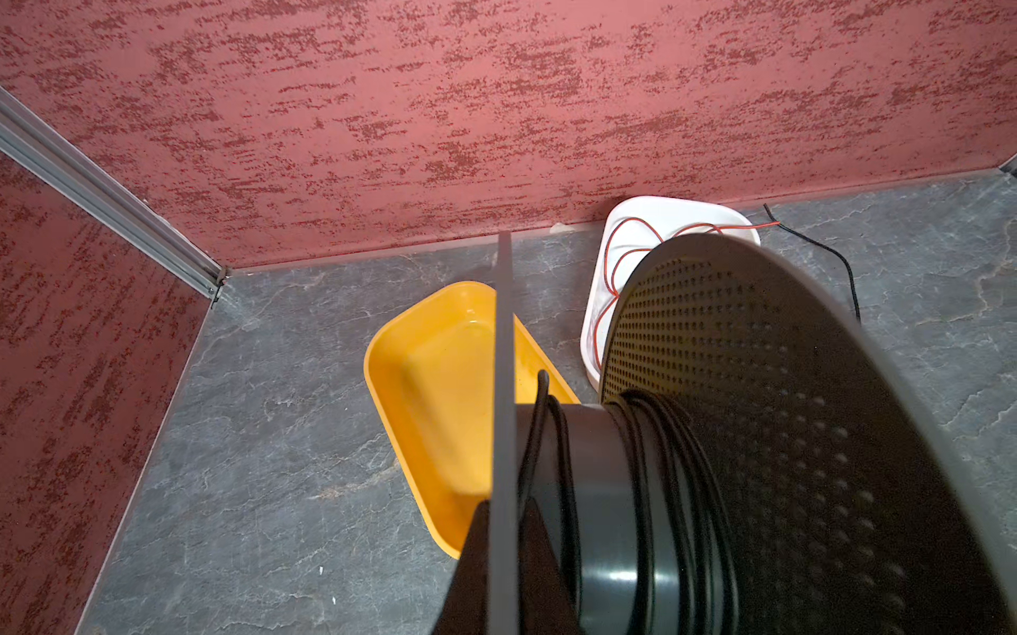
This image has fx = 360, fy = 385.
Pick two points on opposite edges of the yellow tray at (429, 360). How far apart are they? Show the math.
Actual span ~ 21.4 cm
Opposite edges: (425, 523), (430, 296)
Apparent span = sqrt((430 - 425)**2 + (523 - 296)**2) = 227 px
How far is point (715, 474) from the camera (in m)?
0.105
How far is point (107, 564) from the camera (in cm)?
37.9
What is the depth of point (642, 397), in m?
0.134
